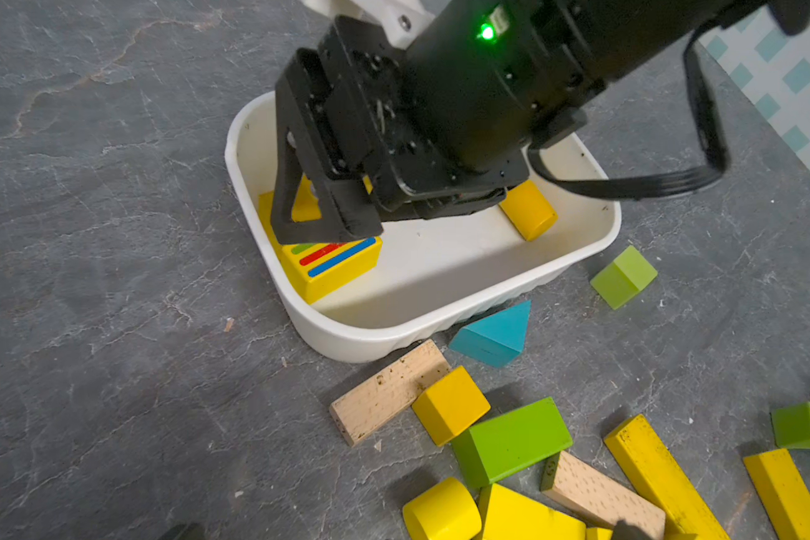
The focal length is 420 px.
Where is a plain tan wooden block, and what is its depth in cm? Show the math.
Location: (365, 409)
Endpoints: (339, 427), (442, 356)
Span in pixels = √((442 − 339)² + (427 − 356)²) = 125 px
True span ≈ 7.5 cm
Depth = focal length × true span / span in pixels = 420 × 7.5 / 125 = 25.2 cm
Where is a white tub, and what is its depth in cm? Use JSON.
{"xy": [457, 266], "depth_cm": 30.9}
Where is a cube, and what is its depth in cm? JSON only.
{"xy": [623, 279], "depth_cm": 31.9}
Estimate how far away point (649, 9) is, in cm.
11.1
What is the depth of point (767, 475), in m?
0.29
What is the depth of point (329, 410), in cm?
23.8
